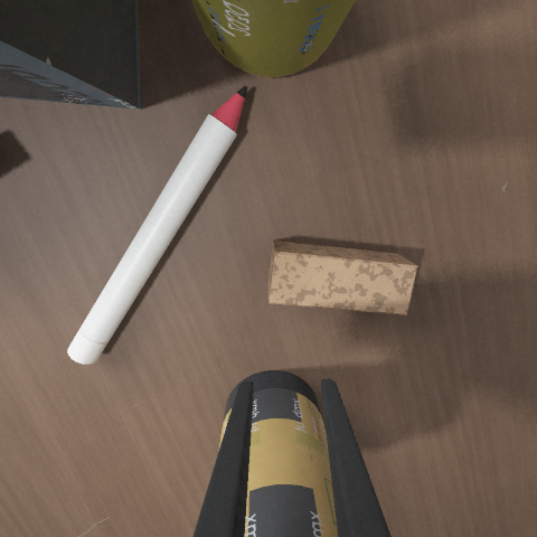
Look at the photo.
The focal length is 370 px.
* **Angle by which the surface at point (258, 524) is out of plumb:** 0°
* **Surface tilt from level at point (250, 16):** 90°
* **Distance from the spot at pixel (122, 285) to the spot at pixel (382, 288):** 10.2 cm
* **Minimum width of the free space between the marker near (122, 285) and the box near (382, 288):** 3.5 cm
